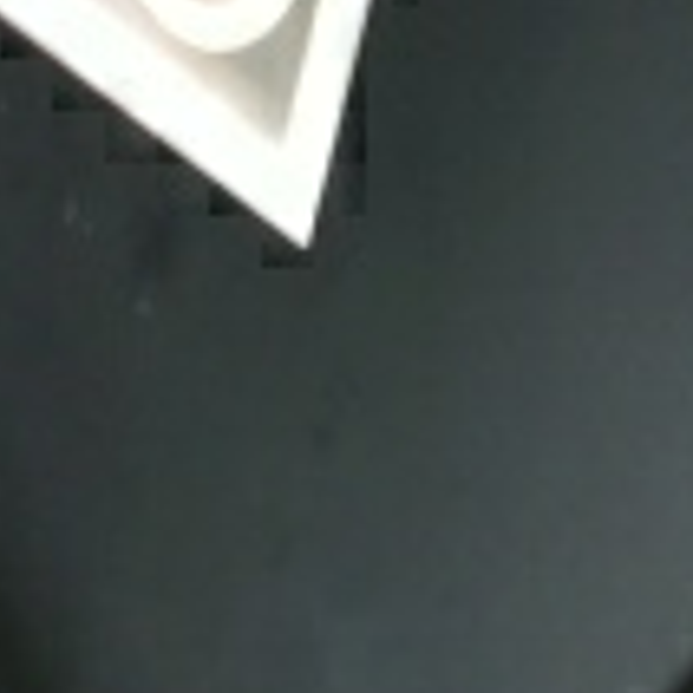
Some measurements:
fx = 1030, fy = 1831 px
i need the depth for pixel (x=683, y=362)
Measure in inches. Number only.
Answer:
7.5
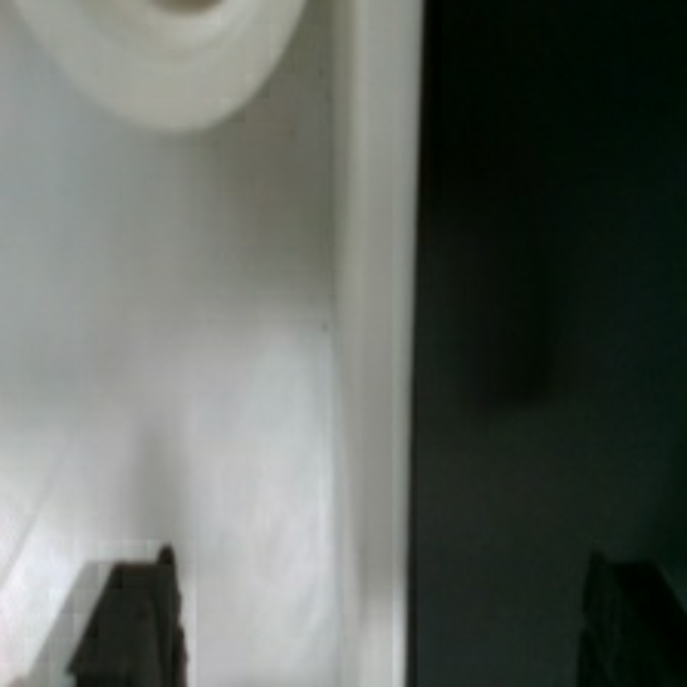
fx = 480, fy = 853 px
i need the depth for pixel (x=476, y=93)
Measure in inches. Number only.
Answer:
3.7
